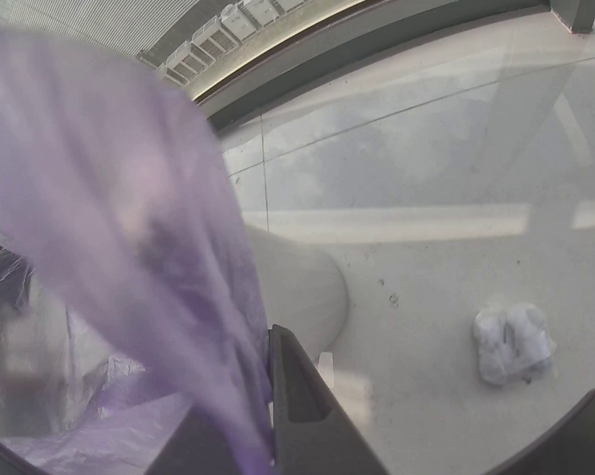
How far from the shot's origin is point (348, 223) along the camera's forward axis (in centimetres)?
36.3

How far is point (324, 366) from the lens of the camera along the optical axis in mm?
355

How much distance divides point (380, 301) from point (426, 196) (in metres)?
0.156

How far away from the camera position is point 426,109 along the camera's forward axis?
315mm

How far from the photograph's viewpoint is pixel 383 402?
0.989ft

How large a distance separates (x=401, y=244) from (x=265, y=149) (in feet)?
1.004

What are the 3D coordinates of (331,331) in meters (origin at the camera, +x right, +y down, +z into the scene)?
(0.046, 0.123, 0.308)

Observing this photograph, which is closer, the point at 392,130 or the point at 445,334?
the point at 445,334

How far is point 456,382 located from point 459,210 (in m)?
0.221

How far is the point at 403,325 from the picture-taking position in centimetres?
30.8

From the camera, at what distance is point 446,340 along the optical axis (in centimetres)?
27.8

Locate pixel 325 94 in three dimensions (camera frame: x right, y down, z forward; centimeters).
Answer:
(5.8, -26.3, 40.2)

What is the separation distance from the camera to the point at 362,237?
35.0 centimetres

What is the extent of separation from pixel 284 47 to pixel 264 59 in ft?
0.164

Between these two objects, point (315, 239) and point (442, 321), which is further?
point (315, 239)

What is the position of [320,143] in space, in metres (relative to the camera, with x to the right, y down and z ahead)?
(0.042, -0.162, 0.399)

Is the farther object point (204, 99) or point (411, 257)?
point (204, 99)

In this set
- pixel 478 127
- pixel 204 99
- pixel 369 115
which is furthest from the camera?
pixel 204 99

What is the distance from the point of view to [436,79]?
308 millimetres

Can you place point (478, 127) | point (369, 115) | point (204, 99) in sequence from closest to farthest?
point (478, 127) → point (369, 115) → point (204, 99)

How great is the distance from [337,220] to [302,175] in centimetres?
10.3

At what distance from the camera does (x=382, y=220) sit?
0.338 m

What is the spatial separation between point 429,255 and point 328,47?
375 millimetres
